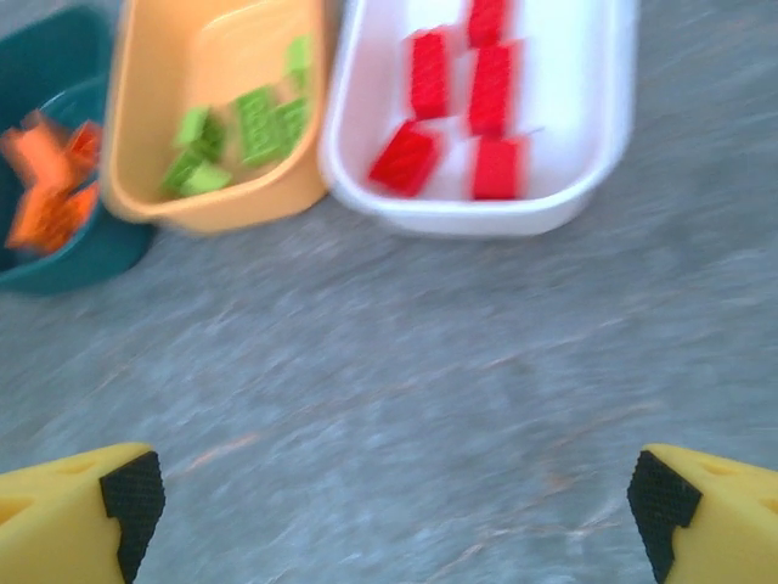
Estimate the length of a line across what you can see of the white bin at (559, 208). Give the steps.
Real size ≈ 19.4 cm
Edges: (326, 118), (632, 118)
Apparent size = 632 - 326 = 306 px
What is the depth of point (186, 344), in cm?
34.7
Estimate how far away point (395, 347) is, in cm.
30.2
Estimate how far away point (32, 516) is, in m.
0.063
